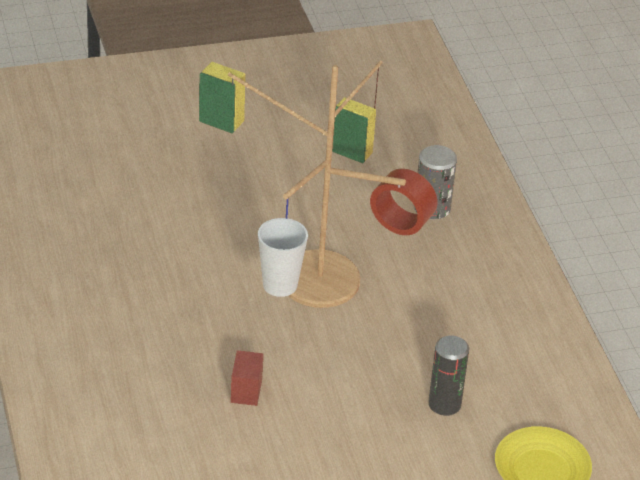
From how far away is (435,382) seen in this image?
3.234m

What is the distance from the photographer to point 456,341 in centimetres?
321.0

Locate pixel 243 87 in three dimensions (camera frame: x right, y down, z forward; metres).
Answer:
(-0.125, -0.249, 3.364)

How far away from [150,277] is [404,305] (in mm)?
431

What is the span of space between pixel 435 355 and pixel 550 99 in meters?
1.875

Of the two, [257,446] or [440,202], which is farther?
[440,202]

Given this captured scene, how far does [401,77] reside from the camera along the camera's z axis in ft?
12.922

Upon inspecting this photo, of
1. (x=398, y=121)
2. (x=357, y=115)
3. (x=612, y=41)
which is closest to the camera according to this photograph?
(x=357, y=115)

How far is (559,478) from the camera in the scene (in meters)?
3.181

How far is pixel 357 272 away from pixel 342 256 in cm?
4.7

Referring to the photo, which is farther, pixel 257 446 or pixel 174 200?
pixel 174 200

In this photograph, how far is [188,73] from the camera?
3912mm

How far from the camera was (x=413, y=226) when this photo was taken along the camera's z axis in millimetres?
3314

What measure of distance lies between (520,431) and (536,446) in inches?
1.34

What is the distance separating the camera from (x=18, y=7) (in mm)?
5135

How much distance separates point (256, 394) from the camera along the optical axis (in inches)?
128.00

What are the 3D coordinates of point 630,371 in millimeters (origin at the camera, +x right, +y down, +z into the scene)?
(645, 273, 4283)
